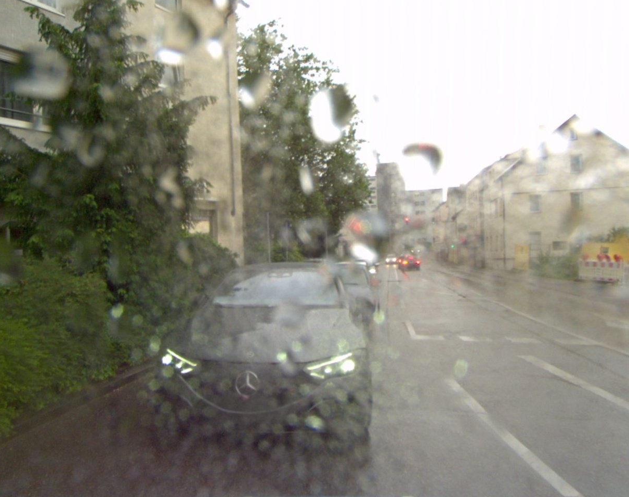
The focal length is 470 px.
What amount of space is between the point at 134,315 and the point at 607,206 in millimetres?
40449

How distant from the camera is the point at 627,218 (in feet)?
127

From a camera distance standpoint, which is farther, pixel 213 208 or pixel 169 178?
pixel 213 208

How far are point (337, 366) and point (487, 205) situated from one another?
47465 millimetres

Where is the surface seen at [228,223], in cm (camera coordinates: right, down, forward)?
(-337, -94, 1774)

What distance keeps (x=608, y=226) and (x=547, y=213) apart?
4.16m

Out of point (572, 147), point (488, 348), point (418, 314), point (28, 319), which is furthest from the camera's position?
point (572, 147)

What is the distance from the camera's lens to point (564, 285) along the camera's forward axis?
24521mm

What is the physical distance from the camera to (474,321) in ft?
41.6

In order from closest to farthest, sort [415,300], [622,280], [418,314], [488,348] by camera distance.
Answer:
[488,348] → [418,314] → [415,300] → [622,280]

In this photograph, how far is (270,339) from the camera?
13.7 feet

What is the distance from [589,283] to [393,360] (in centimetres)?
2048

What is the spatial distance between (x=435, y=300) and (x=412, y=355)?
1032cm

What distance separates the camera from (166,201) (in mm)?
7352

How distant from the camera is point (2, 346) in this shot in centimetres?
413

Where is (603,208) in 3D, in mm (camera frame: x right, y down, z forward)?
(21068, -2896, 38945)

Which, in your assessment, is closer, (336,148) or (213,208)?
(213,208)

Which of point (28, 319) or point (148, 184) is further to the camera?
point (148, 184)

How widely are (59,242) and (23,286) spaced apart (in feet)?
4.04

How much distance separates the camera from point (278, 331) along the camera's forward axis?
435cm

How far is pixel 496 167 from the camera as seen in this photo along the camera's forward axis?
43.5 m

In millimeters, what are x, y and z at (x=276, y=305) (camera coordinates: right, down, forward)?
(-639, 864, 7162)

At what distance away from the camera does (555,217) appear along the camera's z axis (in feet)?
129
